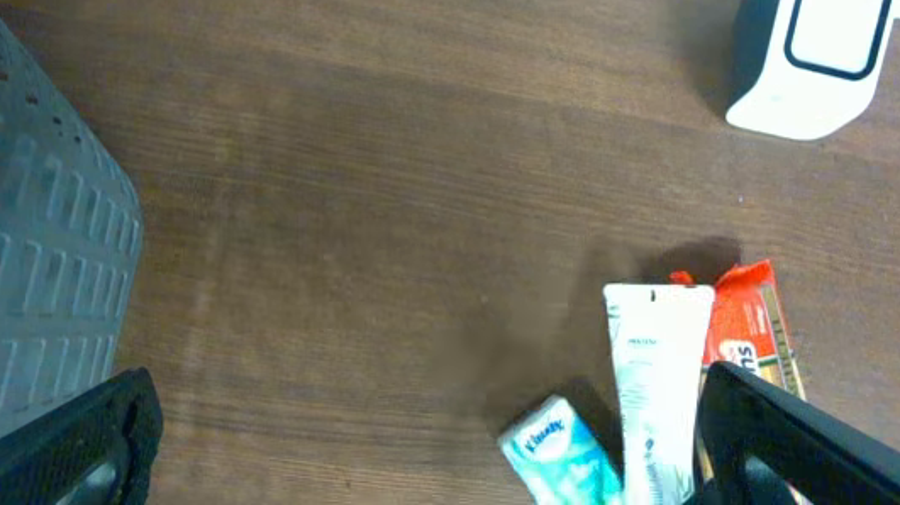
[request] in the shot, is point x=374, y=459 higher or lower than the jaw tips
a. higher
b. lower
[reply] b
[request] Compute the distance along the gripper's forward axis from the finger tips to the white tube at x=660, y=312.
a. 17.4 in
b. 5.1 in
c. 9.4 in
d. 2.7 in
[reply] c
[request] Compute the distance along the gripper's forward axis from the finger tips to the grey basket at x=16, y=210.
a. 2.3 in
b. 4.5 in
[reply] b
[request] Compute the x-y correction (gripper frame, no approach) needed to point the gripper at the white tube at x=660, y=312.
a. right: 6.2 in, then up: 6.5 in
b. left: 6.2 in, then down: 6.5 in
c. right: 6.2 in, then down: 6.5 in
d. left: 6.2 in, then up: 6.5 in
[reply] c
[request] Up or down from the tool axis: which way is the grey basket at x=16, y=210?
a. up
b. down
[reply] b
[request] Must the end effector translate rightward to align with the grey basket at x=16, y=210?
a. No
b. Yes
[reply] a
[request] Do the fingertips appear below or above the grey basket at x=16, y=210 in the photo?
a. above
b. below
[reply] b
